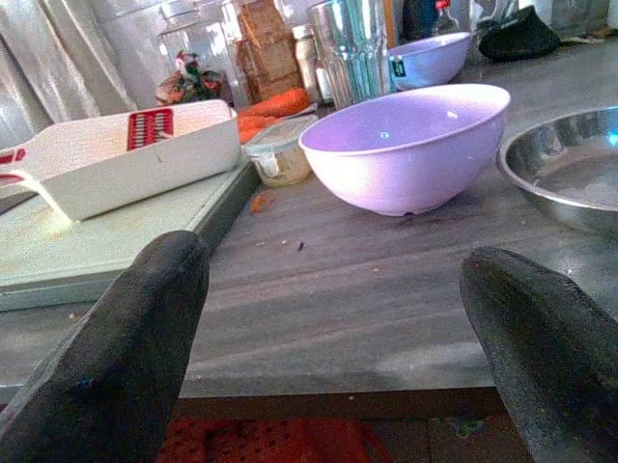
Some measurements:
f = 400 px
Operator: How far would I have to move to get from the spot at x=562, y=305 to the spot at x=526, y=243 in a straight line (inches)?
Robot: 6.4
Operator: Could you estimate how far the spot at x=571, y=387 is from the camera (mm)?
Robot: 61
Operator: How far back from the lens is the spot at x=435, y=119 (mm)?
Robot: 303
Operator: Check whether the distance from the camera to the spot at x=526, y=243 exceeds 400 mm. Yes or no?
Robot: No
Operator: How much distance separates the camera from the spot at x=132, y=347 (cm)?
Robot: 6.1
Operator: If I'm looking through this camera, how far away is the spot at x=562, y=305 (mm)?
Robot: 66
